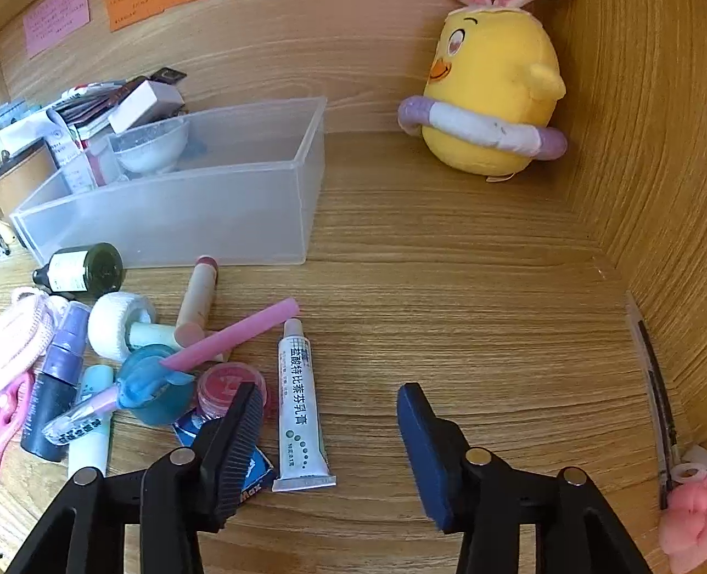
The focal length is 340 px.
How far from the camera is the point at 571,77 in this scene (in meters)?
0.225

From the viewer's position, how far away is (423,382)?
0.508 ft

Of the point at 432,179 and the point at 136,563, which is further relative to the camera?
the point at 432,179

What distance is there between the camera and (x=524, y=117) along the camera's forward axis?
0.223 meters

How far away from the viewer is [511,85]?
211 millimetres

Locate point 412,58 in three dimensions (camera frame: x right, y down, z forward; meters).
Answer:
(0.074, -0.270, 0.331)

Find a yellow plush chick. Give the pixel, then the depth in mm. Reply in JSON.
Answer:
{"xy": [491, 93], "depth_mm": 220}

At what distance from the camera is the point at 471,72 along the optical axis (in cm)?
22.2

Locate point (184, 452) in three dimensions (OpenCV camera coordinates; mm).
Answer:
(-42, 41, 70)

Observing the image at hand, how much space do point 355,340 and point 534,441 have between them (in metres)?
0.104

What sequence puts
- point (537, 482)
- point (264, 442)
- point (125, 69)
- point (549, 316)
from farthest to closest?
point (125, 69) → point (549, 316) → point (264, 442) → point (537, 482)

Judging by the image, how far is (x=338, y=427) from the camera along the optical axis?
5.48 inches

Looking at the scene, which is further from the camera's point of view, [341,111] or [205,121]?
[341,111]

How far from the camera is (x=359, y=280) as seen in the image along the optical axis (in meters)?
0.206

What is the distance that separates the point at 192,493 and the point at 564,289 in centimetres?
23.1

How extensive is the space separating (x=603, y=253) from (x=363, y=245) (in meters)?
0.203

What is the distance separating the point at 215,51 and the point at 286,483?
17.49 inches

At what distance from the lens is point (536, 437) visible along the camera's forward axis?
13.0 centimetres

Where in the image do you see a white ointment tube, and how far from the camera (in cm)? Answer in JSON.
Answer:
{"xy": [299, 411], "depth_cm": 13.2}
